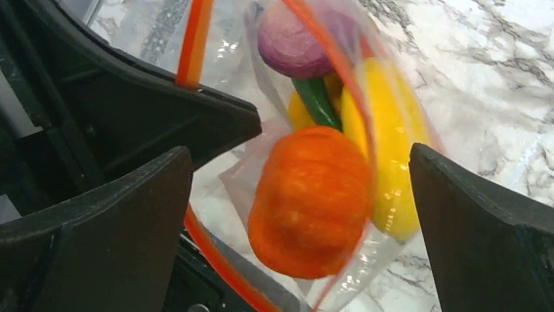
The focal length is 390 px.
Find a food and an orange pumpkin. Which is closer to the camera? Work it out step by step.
Food: at (396, 133), depth ~ 22.3 cm
Orange pumpkin: at (311, 208), depth ~ 18.5 cm
Comparison: 18.5 < 22.3
Answer: orange pumpkin
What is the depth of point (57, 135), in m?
0.141
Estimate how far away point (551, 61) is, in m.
0.346
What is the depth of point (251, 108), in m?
0.202
